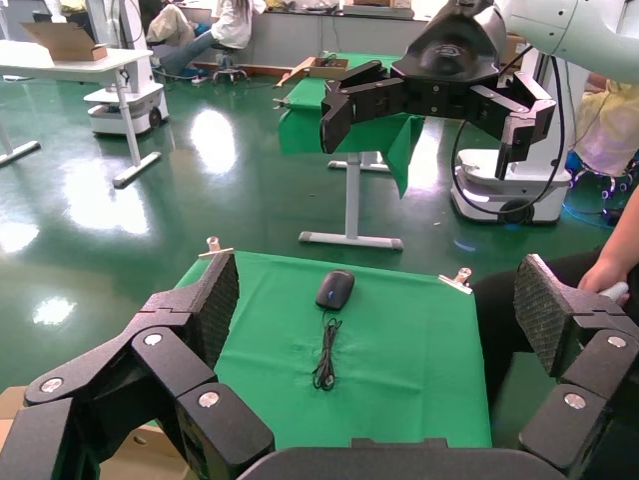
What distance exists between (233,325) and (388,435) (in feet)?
1.10

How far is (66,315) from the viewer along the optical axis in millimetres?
1938

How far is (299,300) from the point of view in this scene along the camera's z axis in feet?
2.77

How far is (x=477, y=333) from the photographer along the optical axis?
766mm

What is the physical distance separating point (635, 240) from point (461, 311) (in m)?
0.33

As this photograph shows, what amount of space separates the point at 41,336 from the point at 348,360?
5.367 ft

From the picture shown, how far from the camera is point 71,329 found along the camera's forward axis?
6.138 feet

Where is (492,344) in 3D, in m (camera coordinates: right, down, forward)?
(0.343, 0.206, 0.832)

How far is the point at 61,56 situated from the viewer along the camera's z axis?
8.943 feet

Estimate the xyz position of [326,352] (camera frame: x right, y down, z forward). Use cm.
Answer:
(1.4, 18.8, 72.4)

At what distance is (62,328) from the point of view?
6.163 feet

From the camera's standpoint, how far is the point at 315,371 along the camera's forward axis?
0.70 m

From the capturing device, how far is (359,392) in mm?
666

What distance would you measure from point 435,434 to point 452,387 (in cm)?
9.2

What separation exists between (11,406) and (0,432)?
4.0 centimetres

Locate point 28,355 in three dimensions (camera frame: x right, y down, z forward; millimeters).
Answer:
(-1130, 451, 1759)

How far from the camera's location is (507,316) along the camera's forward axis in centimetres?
81.5
